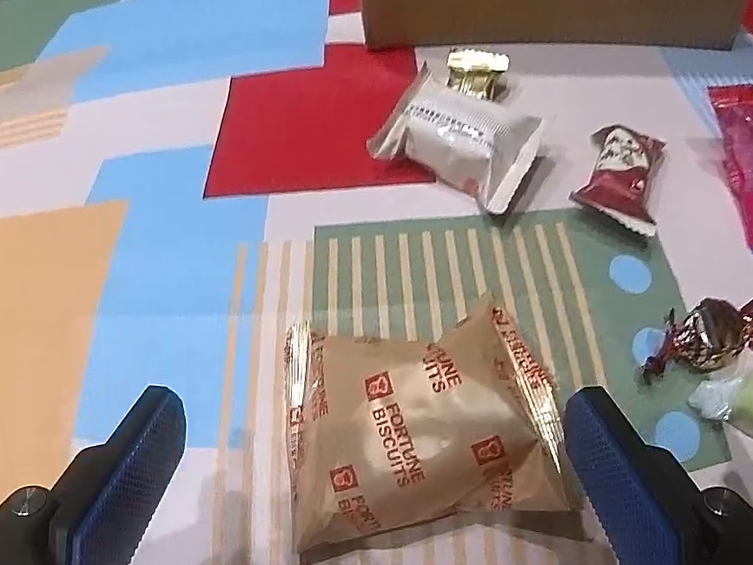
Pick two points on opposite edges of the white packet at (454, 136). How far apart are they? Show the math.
True span ≈ 5.7 cm
Opposite edges: (394, 108), (527, 171)
Apparent span = √((527 - 394)² + (171 - 108)²) = 147 px
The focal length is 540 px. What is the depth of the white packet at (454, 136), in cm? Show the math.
Depth = focal length × true span / apparent span = 540 × 5.7 / 147 = 20.9 cm
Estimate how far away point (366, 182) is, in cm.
21.6
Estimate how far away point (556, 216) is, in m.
0.199
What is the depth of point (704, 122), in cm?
23.1
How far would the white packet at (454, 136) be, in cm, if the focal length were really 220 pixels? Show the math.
Depth = focal length × true span / apparent span = 220 × 5.7 / 147 = 8.5 cm
